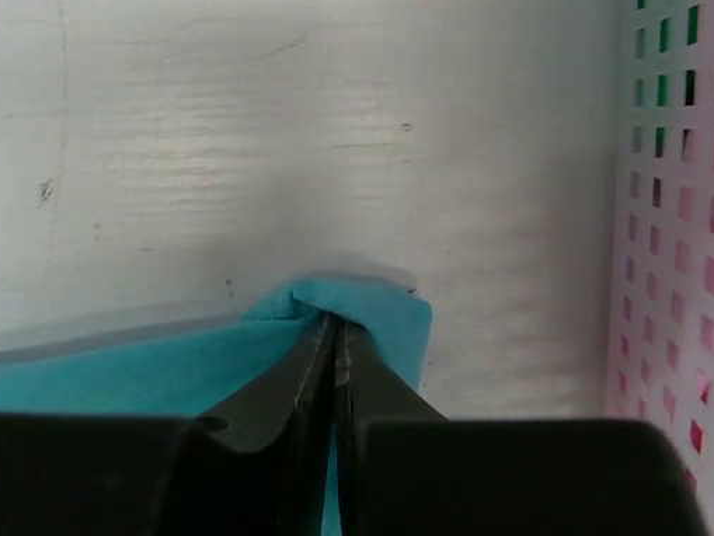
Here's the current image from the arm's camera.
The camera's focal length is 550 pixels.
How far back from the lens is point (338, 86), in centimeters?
13.6 centimeters
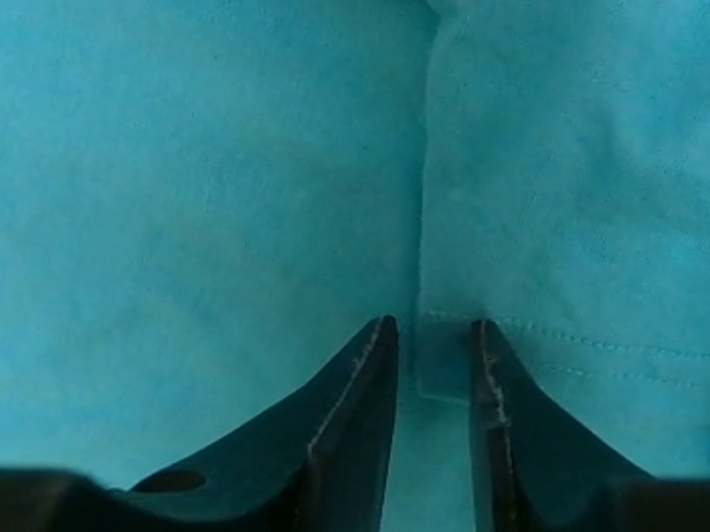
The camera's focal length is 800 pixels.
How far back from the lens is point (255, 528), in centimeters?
6.4 centimeters
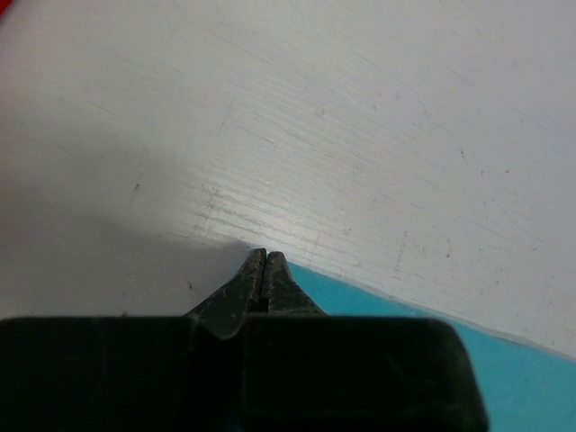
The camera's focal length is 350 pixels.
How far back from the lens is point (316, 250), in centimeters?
17.7 centimeters
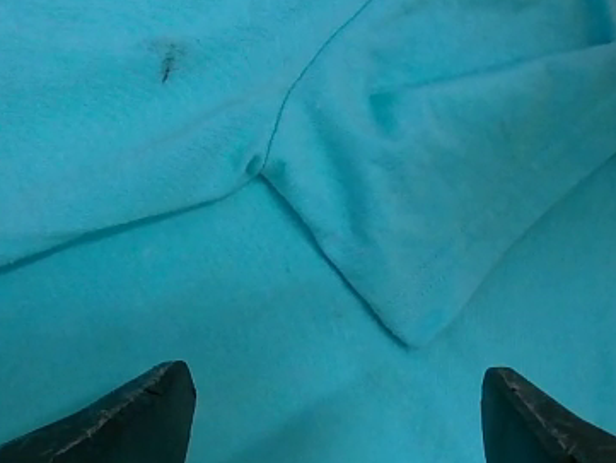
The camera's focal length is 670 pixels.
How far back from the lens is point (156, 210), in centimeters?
18.5 centimeters
